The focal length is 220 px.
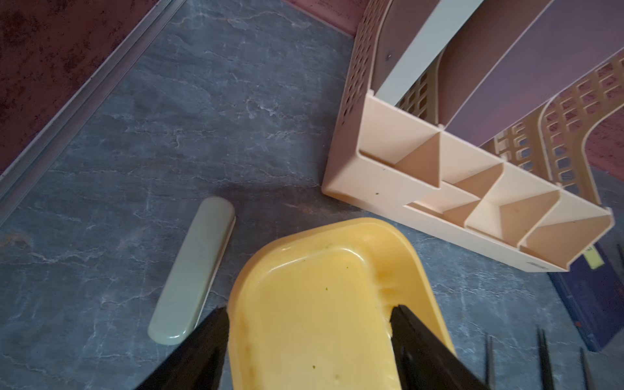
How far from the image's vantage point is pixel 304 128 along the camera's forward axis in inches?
11.26

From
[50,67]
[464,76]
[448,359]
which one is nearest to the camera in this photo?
[448,359]

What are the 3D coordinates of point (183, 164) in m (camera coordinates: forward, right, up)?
(0.228, -0.131, 0.028)

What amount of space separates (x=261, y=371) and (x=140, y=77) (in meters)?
0.309

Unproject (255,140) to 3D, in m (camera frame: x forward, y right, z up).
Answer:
(0.260, -0.065, 0.059)

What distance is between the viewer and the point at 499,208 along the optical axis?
0.965 ft

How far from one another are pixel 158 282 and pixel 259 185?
12.3 cm

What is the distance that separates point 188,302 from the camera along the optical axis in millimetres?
160

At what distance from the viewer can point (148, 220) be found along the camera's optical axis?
20.2 cm

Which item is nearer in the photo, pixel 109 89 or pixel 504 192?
pixel 109 89

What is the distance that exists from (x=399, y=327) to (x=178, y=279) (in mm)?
152

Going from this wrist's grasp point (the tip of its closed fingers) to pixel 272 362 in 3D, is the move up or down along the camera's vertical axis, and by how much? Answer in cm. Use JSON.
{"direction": "down", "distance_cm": 9.0}

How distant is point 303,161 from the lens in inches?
10.63

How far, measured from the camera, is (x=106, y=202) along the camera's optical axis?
197 millimetres

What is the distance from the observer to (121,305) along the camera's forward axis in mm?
177

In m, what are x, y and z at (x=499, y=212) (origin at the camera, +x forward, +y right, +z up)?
(0.292, 0.252, -0.024)

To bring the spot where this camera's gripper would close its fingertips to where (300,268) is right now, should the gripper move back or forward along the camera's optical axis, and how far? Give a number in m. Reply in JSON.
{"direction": "forward", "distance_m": 0.131}

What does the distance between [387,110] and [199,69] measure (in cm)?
22.9

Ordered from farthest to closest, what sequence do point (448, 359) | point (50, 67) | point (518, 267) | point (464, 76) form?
point (518, 267) → point (50, 67) → point (464, 76) → point (448, 359)

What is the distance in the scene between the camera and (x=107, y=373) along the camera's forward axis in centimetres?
16.2

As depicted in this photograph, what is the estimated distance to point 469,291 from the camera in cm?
27.9

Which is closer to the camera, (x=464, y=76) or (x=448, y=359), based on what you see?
(x=448, y=359)

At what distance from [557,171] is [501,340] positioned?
0.234m

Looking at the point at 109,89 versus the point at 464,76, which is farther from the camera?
the point at 109,89

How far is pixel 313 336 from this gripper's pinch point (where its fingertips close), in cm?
13.9

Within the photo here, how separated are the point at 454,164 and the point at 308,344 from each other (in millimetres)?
235

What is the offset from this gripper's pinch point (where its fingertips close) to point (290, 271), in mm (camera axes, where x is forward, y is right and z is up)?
(127, -20, -24)
